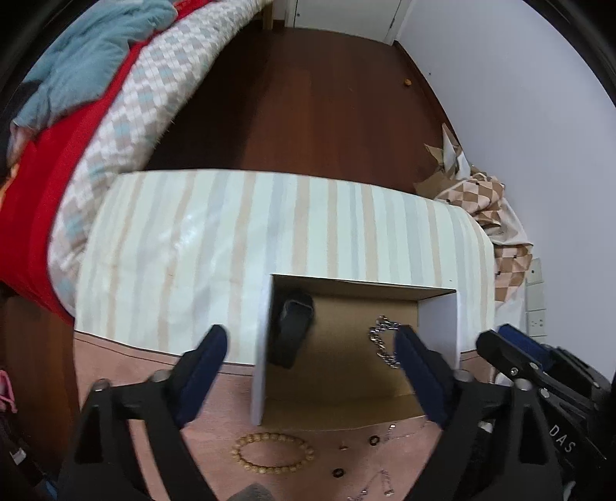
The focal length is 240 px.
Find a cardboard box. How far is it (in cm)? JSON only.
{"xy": [338, 385], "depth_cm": 22.3}
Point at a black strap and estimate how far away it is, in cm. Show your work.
Pixel: (293, 322)
Edge pixels: (278, 324), (306, 333)
Apparent span = sqrt((306 - 278)^2 + (333 - 324)^2) = 29 px
Physical span: about 2.4 cm
Depth = focal length * physical span / apparent span = 240 * 2.4 / 29 = 19.9 cm
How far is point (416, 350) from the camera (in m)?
0.087
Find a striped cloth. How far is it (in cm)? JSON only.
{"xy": [183, 251], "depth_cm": 23.6}
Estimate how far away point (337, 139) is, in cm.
87.2
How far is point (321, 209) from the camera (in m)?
0.272
